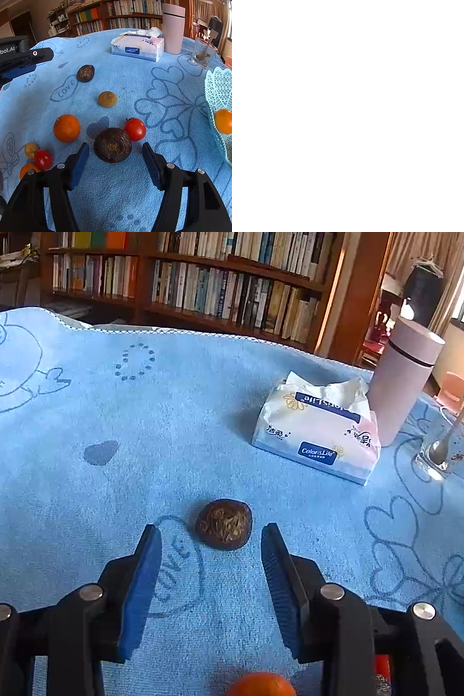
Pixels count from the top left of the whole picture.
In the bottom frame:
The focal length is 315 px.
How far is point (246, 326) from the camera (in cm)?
122.7
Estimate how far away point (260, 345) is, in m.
0.454
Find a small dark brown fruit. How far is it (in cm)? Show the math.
Location: (223, 525)
Edge pixels: (195, 519), (252, 529)
Size in pixels = √((252 − 195)² + (529 − 519)²) = 58 px
Physical size ≈ 4.2 cm
Distance from the camera = focal length × physical size ÷ size in pixels = 315 × 4.2 ÷ 58 = 22.8 cm
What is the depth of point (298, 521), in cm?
25.3
